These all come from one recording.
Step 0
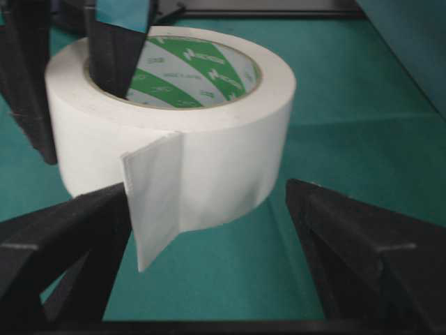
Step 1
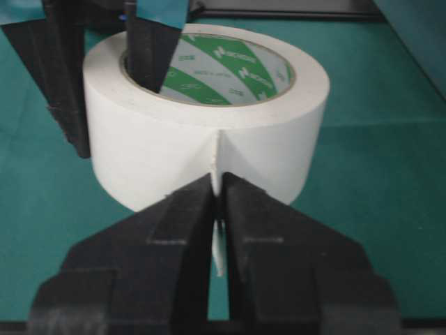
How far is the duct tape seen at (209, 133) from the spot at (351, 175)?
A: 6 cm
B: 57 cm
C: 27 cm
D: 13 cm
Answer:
C
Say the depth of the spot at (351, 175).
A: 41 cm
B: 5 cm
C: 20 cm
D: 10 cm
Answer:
A
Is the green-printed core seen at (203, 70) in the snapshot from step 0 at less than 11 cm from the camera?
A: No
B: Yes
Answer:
A
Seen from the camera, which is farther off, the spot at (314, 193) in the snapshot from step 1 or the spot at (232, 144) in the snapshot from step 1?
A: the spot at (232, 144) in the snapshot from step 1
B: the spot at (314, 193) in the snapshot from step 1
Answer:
B
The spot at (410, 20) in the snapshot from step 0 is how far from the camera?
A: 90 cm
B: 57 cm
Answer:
B
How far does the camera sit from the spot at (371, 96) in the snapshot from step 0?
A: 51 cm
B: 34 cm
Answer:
A
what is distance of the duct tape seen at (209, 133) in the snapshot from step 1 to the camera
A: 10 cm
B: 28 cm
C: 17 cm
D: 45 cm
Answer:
C
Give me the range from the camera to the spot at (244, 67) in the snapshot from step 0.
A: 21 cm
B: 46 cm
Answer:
A
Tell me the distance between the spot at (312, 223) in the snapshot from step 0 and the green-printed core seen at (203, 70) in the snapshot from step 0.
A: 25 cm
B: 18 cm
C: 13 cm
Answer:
C
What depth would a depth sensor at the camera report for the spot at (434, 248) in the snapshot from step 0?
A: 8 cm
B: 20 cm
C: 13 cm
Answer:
A
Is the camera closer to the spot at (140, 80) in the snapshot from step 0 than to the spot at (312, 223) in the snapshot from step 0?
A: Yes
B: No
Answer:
B
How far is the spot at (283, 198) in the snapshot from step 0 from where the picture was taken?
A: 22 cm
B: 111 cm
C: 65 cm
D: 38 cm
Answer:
D
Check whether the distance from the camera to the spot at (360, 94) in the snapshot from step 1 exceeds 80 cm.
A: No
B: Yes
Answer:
A
